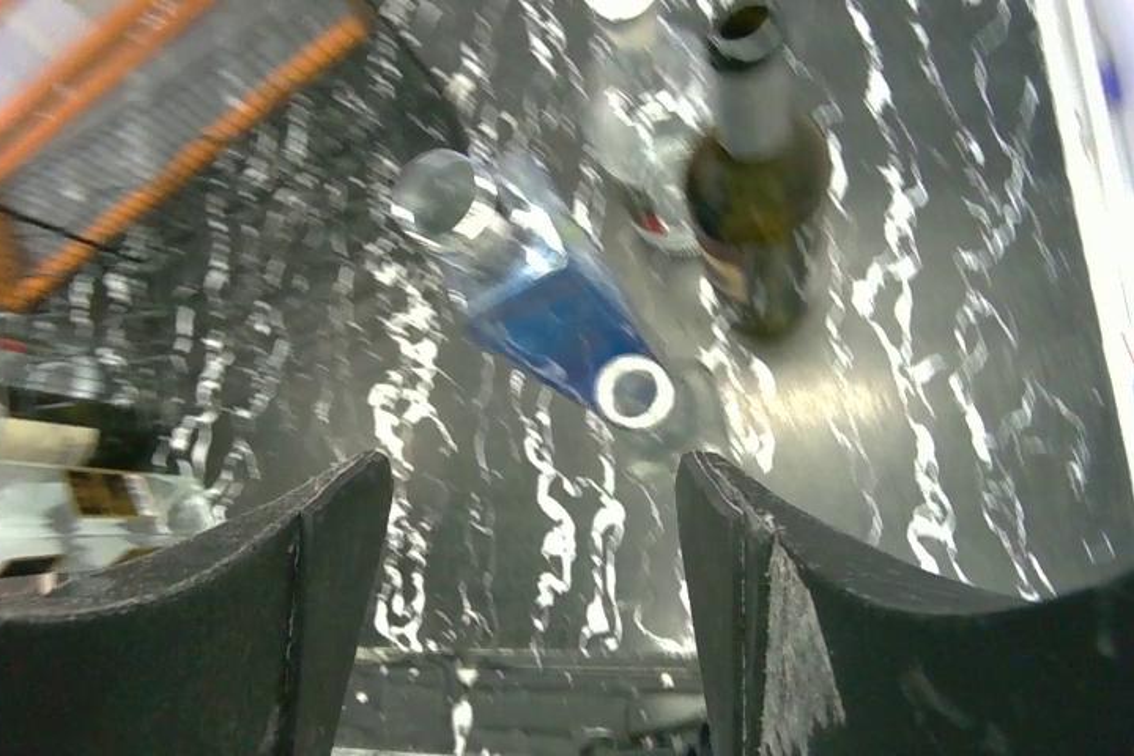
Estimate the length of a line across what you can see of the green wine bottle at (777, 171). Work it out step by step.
Physical size ≈ 6.5 cm
Endpoints: (690, 161), (829, 178)
Size in the image = √((829 - 690)² + (178 - 161)²) = 140 px
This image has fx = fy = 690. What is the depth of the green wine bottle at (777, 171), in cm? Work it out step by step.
Distance = focal length · physical size / size in the image = 690 · 6.5 / 140 = 32.0 cm
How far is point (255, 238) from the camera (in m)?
0.656
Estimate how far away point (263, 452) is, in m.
0.610
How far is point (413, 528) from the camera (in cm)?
55.5
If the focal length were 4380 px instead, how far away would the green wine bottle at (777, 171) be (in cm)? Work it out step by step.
Distance = focal length · physical size / size in the image = 4380 · 6.5 / 140 = 203.4 cm
